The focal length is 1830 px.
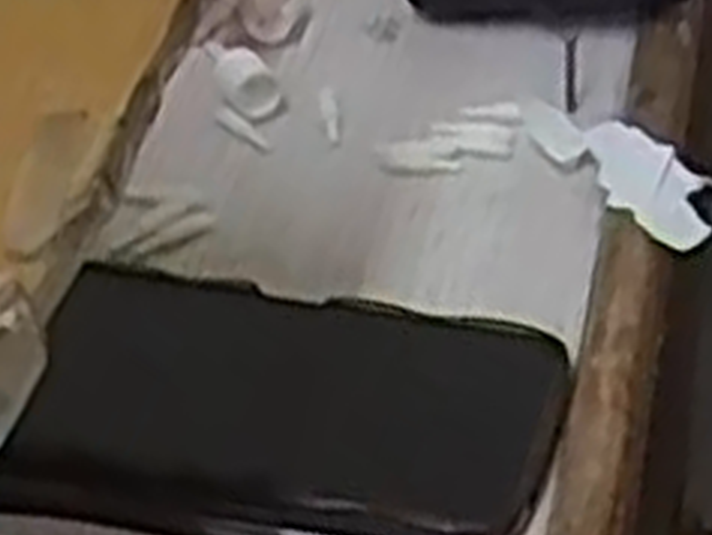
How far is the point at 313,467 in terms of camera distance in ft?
1.948

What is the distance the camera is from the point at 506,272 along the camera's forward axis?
0.591m

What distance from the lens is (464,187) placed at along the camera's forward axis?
0.626 meters

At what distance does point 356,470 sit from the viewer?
59.0 cm

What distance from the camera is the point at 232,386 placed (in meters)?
0.590

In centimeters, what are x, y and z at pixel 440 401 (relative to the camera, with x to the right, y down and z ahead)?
(2.6, 4.2, 57.0)

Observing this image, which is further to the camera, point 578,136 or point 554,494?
point 578,136

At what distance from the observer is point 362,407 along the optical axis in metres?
0.580

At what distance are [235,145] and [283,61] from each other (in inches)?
1.81

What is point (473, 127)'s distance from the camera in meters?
0.642

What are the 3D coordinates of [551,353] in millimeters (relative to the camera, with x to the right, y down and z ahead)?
(59, 26, 550)

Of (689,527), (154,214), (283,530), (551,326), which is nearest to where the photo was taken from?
(283,530)

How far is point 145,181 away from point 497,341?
0.490 feet

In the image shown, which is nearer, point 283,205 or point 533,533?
point 533,533

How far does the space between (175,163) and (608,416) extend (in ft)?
0.629

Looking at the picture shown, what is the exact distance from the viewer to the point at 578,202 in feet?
1.999

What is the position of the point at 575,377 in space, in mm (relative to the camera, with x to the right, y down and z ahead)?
(65, 33, 542)

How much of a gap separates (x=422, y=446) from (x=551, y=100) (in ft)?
0.457

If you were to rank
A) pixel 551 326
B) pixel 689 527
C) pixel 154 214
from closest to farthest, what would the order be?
pixel 551 326 → pixel 154 214 → pixel 689 527

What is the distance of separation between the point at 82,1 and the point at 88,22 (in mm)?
10

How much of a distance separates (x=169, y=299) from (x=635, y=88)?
7.40 inches

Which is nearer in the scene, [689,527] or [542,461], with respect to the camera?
[542,461]

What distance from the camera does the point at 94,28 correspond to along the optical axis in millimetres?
445
